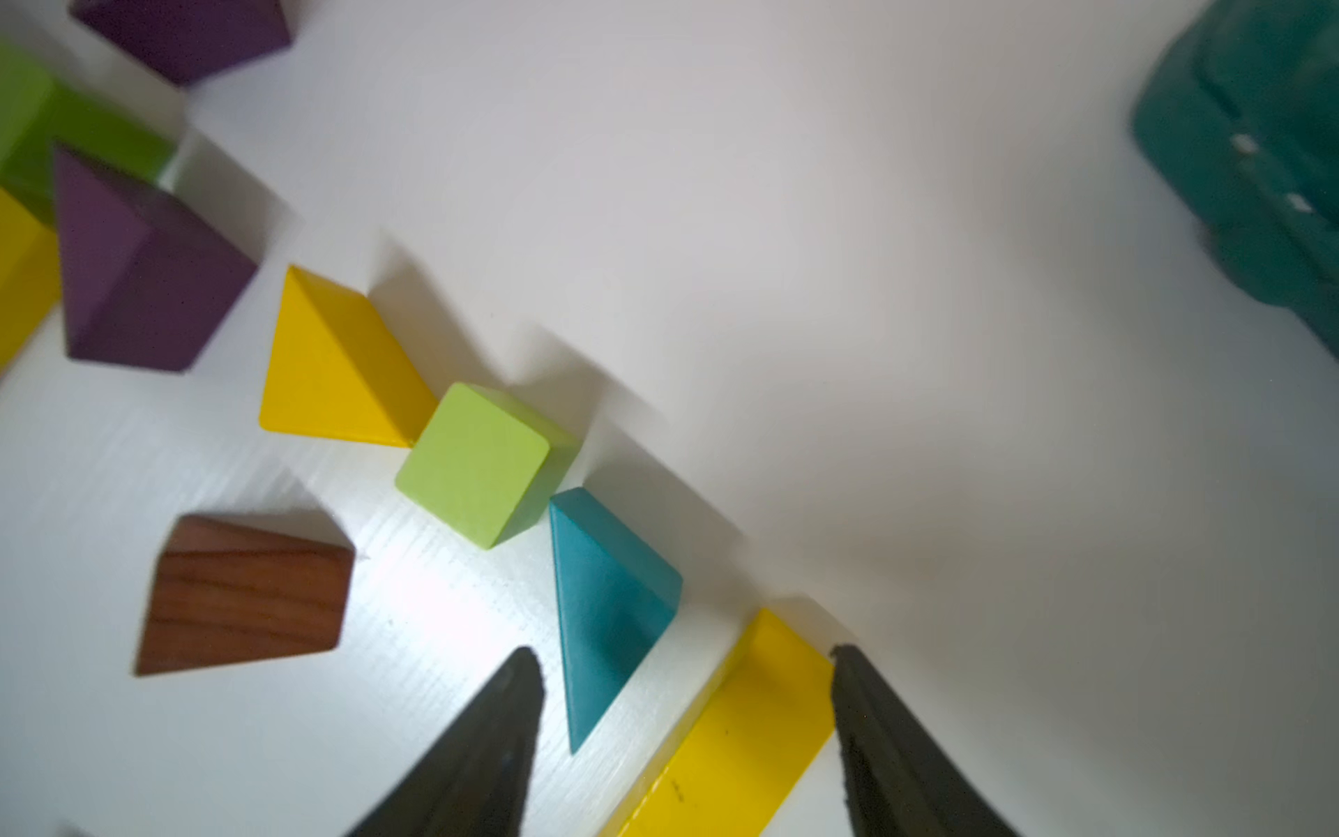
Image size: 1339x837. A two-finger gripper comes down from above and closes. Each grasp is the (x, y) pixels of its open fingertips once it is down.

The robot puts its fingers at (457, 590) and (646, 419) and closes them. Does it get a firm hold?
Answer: Yes

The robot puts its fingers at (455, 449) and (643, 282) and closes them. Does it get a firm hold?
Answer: No

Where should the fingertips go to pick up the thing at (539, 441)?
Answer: [[431, 530], [569, 379]]

